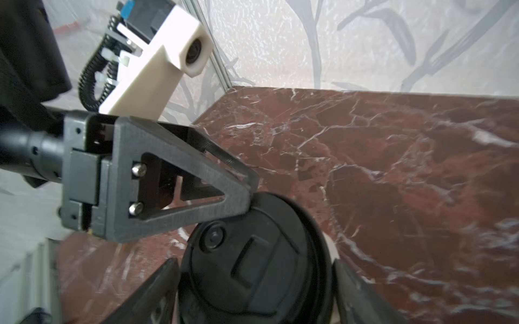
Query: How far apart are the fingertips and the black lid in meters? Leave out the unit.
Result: 0.008
